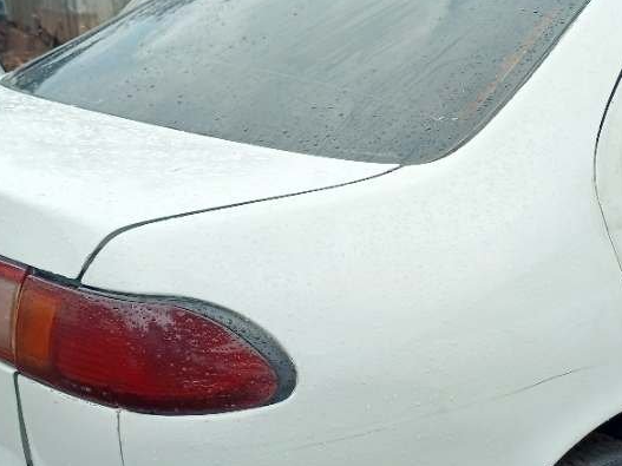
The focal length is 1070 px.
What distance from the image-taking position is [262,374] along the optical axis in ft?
4.97

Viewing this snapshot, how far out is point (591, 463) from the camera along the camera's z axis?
6.42 feet

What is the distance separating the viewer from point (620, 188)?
6.38 ft

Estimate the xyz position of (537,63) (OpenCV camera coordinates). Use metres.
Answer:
(0.42, -0.31, 1.97)

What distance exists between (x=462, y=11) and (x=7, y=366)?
113cm

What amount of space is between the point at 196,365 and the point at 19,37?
10.2 meters

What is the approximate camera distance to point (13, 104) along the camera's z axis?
2.34 m

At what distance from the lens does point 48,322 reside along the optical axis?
5.18 feet

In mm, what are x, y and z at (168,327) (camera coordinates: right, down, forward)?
(-193, 131, 1508)

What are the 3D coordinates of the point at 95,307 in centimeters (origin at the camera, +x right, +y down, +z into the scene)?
(-29, 10, 153)

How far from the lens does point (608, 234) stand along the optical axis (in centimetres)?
190

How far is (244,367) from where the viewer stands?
1.51 metres

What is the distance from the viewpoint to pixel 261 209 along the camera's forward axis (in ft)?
5.31

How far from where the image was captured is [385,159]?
5.96 ft
